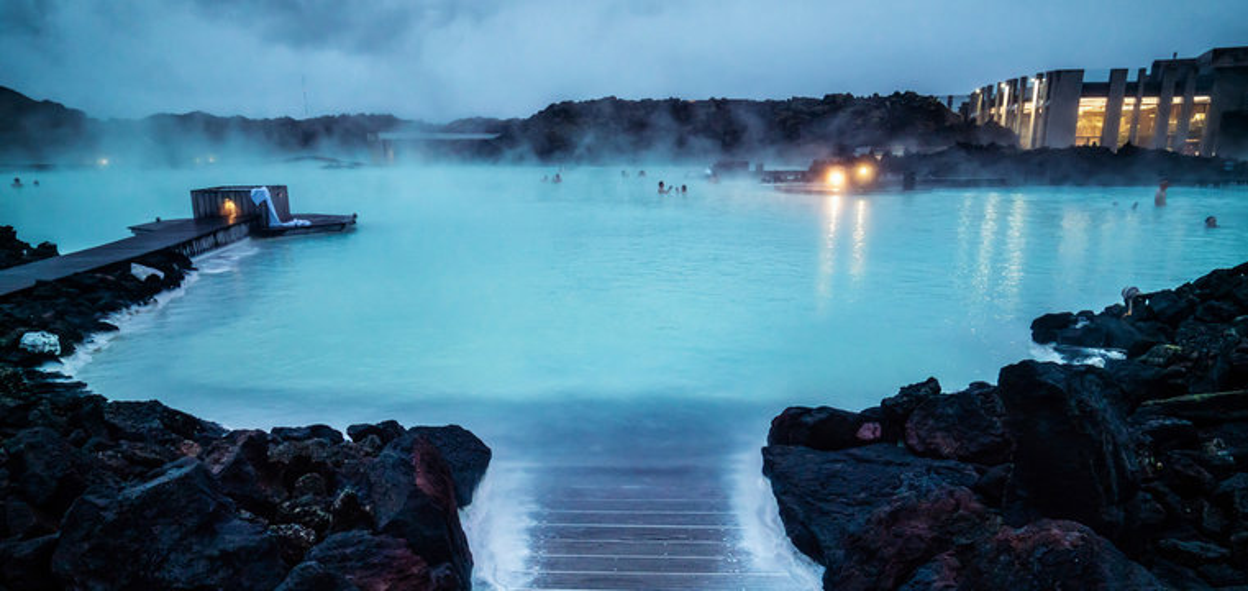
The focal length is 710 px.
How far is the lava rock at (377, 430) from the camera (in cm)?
396.1
